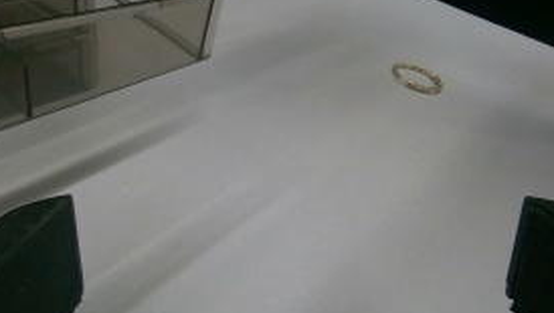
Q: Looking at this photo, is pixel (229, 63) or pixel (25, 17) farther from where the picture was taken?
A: Pixel (229, 63) sits farther back.
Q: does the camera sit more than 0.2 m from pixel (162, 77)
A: yep
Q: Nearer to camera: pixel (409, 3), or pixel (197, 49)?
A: Pixel (197, 49) is the nearer one.
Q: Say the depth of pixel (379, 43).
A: Close to 0.421 m.
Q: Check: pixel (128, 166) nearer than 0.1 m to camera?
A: nope
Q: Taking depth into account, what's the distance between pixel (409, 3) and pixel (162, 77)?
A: They're about 0.366 m apart.
